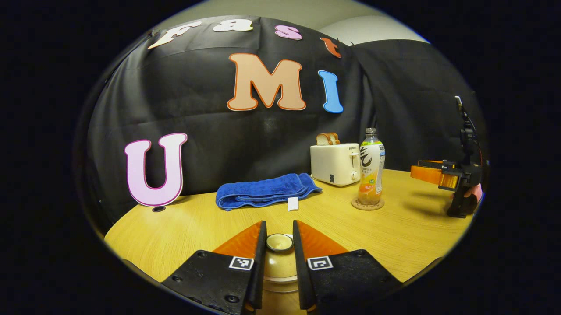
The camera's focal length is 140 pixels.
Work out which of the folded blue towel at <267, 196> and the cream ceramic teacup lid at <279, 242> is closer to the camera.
the cream ceramic teacup lid
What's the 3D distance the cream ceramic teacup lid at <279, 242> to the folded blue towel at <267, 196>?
28.0 centimetres
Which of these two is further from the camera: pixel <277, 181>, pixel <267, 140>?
pixel <267, 140>
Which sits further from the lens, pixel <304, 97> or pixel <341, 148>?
pixel <304, 97>
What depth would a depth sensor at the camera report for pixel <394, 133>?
65.2 centimetres
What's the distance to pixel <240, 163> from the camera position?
55.2 centimetres
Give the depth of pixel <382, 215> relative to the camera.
22.8 centimetres
